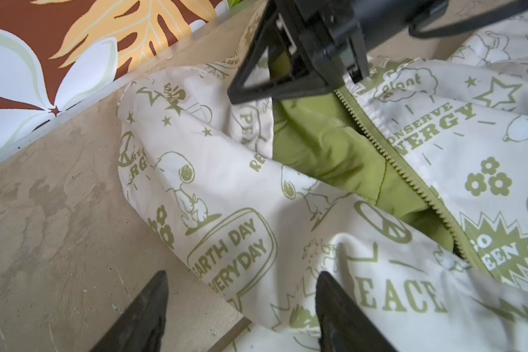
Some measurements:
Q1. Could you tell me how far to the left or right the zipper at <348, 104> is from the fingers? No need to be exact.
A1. right: 10 cm

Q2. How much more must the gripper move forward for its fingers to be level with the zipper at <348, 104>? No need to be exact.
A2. 15 cm

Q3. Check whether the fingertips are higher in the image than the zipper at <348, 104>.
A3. no

